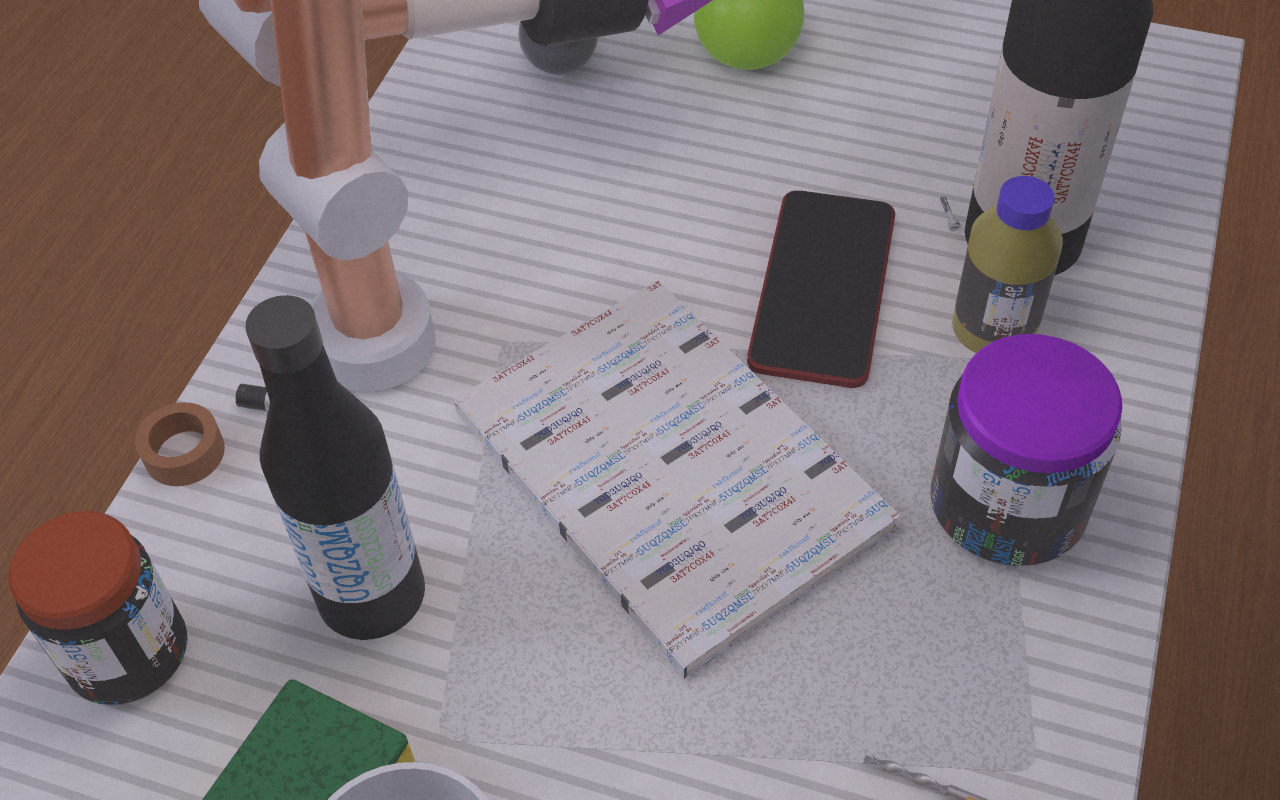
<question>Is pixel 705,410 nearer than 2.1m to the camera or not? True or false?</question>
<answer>True</answer>
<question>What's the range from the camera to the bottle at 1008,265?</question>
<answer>0.859m</answer>
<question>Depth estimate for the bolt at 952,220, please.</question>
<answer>0.982m</answer>
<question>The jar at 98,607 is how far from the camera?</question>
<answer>0.727m</answer>
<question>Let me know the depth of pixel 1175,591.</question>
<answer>1.598m</answer>
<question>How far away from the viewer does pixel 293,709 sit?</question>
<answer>0.753m</answer>
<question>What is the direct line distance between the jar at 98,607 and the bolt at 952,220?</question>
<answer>0.571m</answer>
